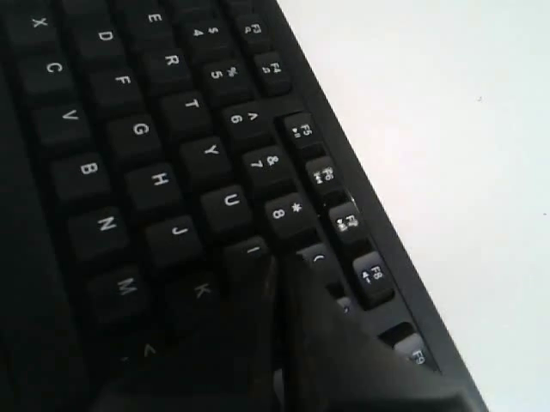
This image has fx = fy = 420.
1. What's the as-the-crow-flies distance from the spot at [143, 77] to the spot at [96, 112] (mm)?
Around 21 mm.
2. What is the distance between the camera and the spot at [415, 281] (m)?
Around 0.150 m.
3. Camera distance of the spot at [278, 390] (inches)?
Around 4.8 in.
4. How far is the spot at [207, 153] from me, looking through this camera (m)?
Around 0.145 m.
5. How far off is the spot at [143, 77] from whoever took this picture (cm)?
Around 15.0 cm.
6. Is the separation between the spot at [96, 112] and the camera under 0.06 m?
No.
